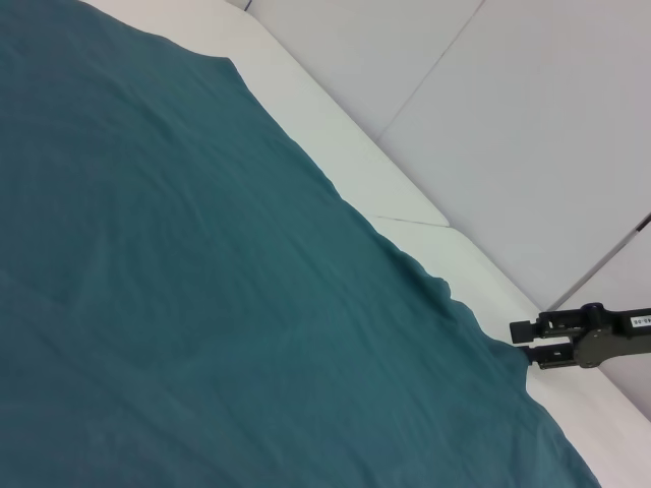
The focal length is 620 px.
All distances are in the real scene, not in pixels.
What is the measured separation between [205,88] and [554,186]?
18.61 inches

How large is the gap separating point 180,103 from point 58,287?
1.070ft

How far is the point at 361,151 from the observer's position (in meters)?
0.893

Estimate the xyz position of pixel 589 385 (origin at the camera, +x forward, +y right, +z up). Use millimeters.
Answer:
(722, 313, -159)

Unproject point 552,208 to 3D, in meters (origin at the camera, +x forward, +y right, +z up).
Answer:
(0.833, 0.313, 0.053)

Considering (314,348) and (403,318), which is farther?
(403,318)

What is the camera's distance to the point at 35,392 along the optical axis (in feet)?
0.860

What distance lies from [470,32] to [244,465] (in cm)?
77.7

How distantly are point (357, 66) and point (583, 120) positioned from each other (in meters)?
0.371

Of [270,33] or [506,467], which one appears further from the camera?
[270,33]

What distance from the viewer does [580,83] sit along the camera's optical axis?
814 mm

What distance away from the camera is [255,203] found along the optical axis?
0.538 meters

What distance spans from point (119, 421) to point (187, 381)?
51 millimetres

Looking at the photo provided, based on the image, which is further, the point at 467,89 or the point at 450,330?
the point at 467,89

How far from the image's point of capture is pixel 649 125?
766mm

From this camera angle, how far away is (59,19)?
1.860 feet

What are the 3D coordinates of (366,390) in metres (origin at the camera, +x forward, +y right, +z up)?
(0.422, 0.033, -0.097)

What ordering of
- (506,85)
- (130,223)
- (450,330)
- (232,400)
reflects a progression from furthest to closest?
(506,85), (450,330), (130,223), (232,400)

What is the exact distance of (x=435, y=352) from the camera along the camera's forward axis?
1.736ft

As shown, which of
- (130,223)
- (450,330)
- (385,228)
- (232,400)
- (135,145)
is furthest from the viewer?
(385,228)

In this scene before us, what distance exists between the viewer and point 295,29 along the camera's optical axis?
3.568 ft

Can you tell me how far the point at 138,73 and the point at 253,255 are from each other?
0.245m

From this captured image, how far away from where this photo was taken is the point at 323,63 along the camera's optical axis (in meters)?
1.056
